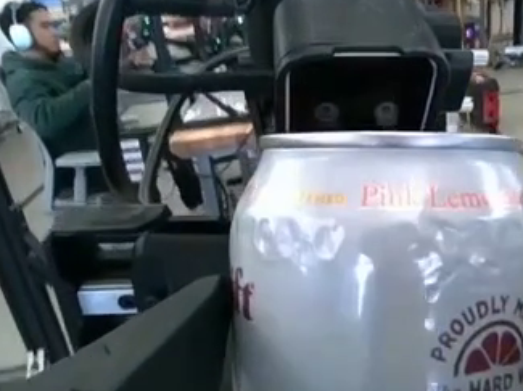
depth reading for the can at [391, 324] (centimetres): 8
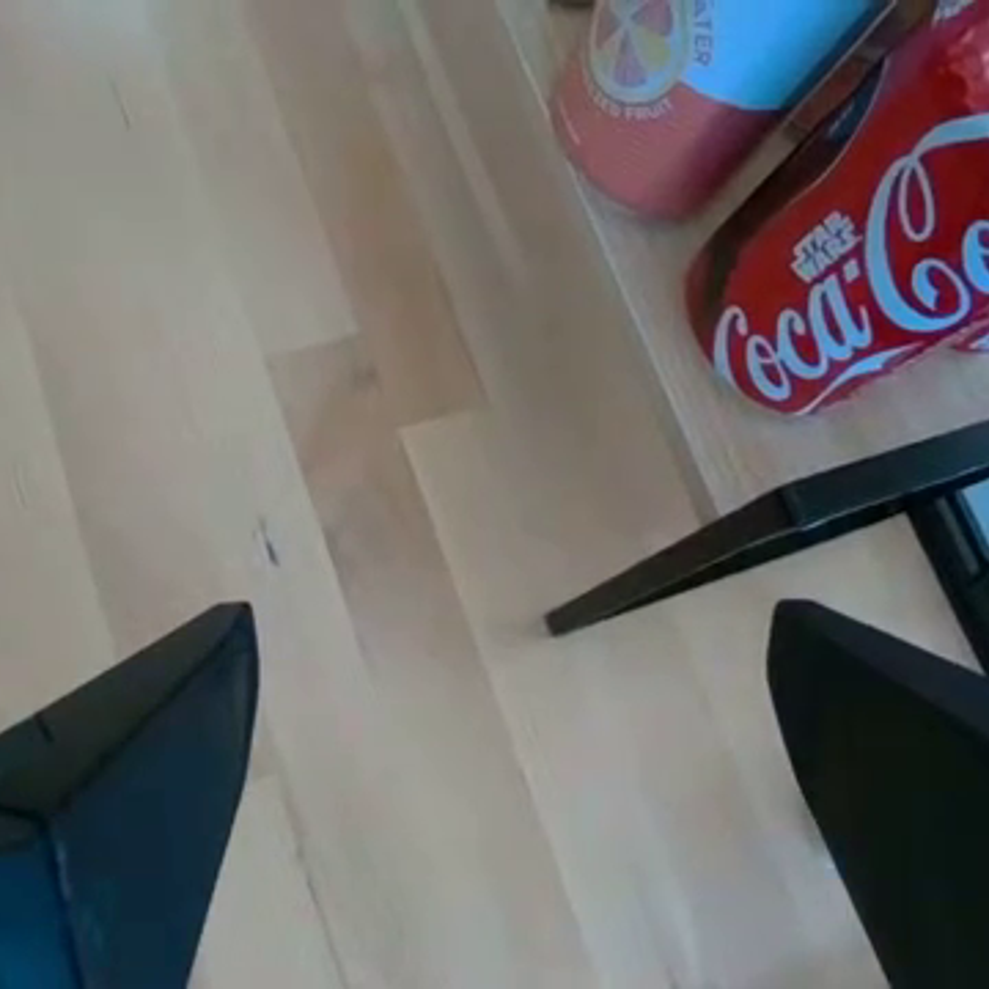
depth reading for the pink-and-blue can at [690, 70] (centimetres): 23
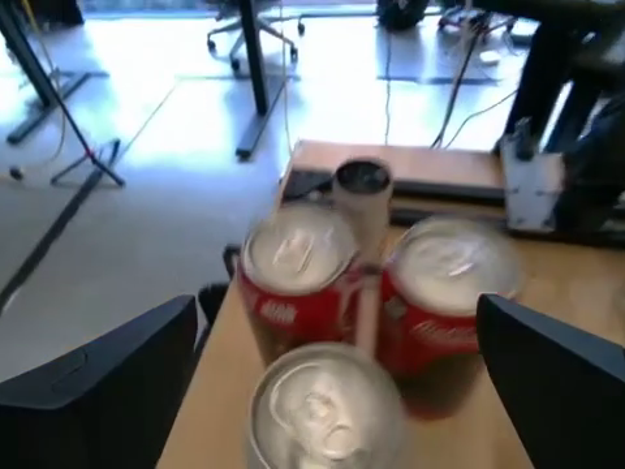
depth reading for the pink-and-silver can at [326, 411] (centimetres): 16
